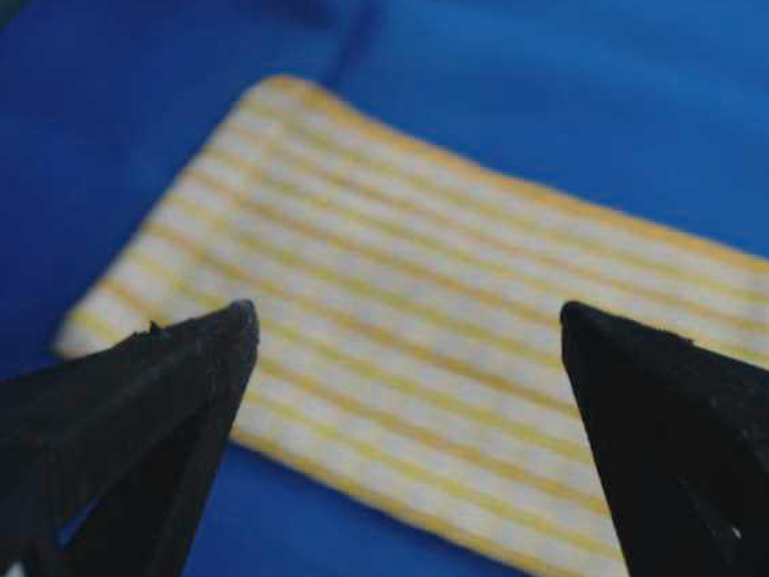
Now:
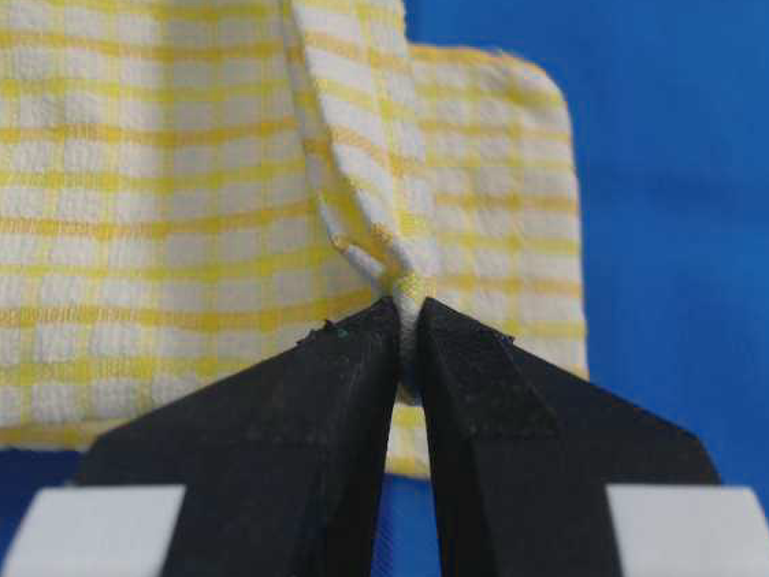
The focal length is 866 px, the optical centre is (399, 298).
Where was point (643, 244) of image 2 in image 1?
out of view
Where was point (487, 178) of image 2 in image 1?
out of view
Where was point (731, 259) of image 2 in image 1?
out of view
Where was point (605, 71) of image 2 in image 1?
out of view
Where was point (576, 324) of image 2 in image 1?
out of view
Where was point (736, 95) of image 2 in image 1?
out of view
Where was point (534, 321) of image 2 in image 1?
out of view
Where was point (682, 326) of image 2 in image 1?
out of view
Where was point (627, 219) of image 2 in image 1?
out of view
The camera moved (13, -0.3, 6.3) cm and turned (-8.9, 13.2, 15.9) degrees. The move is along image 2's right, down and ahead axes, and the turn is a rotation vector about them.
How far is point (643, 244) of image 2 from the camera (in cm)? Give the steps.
Match in image 1: out of view, so can't triangulate
Estimated depth ≈ 26.4 cm
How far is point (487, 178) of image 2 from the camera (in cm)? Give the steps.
Match in image 1: out of view, so can't triangulate
Estimated depth ≈ 25.1 cm
